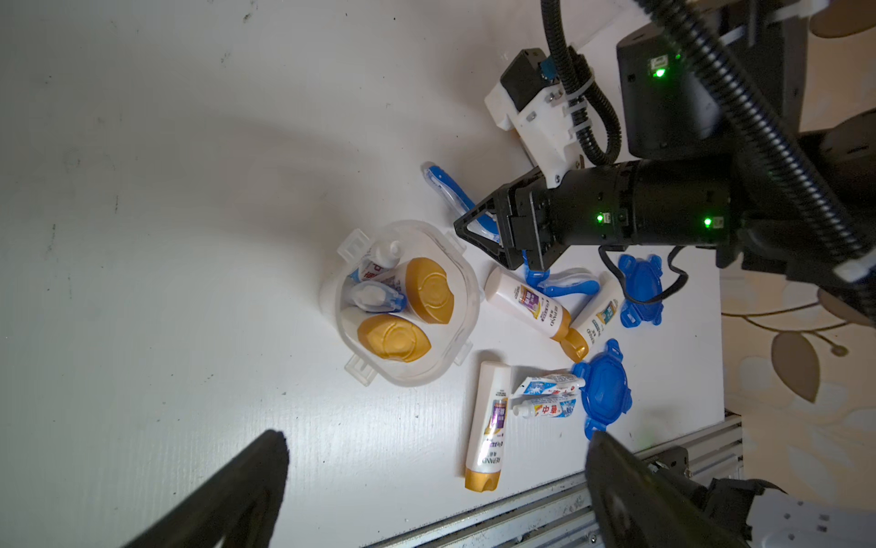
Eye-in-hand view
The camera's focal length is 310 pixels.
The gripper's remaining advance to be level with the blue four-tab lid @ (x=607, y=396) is 236 mm.
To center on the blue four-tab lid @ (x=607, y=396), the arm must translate right.
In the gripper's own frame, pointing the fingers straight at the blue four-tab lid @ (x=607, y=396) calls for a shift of 231 mm right and 238 mm down.
